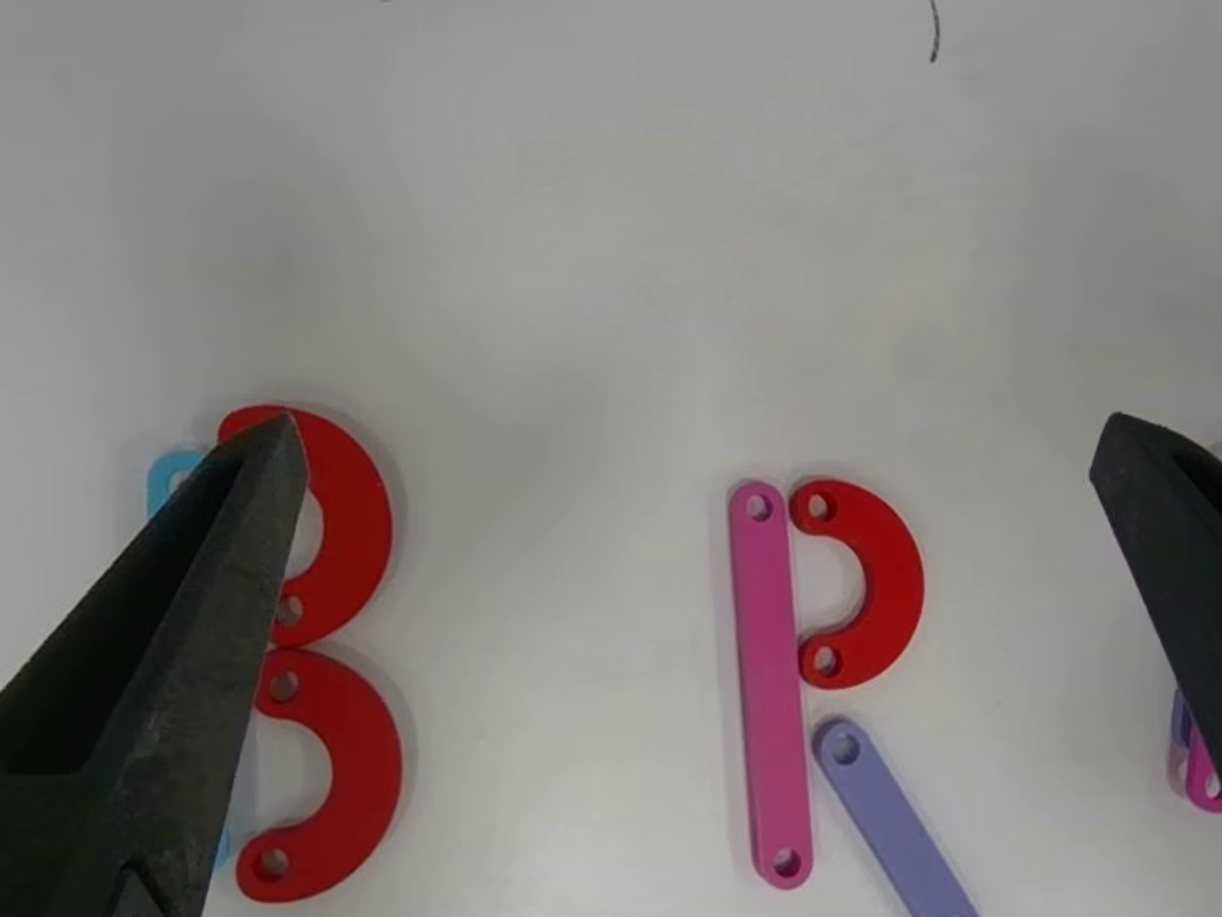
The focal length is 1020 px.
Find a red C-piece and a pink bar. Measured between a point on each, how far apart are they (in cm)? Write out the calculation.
Red C-piece: pixel (852, 652), depth: about 33.7 cm
Pink bar: pixel (761, 565), depth: about 33.3 cm
Gap across the image: about 4.2 cm
Depth gap = 33.7 - 33.3 = 0.4 cm
Total distance = sqrt(gap across the image^2 + depth gap^2) = sqrt(4.2^2 + 0.4^2) = 4.2 cm
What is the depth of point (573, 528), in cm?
32.8
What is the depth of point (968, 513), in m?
0.357
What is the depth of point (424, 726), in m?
0.312
